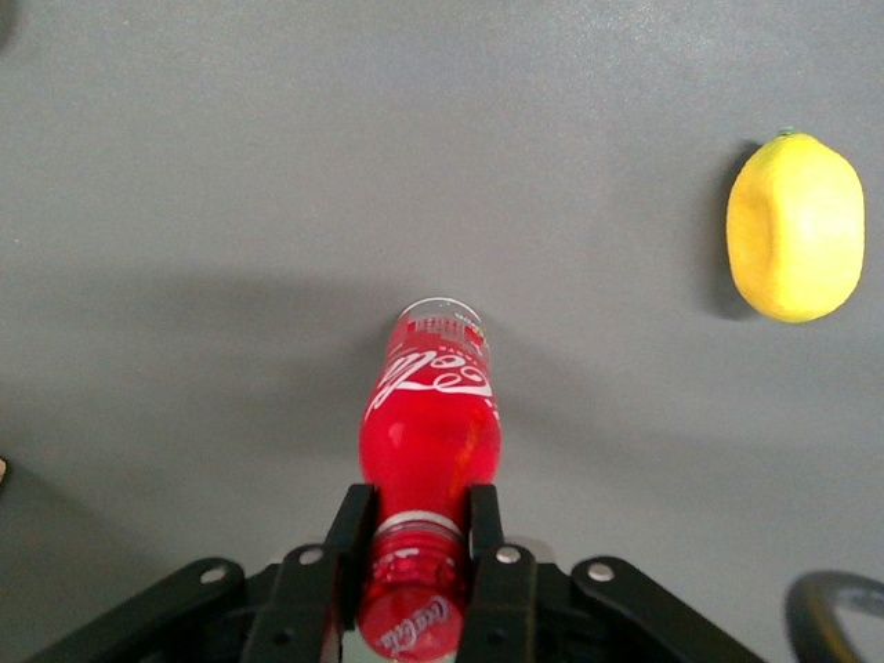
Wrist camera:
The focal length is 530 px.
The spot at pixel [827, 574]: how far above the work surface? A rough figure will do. Approx. 0.00 m
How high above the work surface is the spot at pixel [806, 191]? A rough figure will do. Approx. 0.04 m
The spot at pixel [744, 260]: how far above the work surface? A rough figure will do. Approx. 0.02 m
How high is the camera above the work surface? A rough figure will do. Approx. 0.28 m
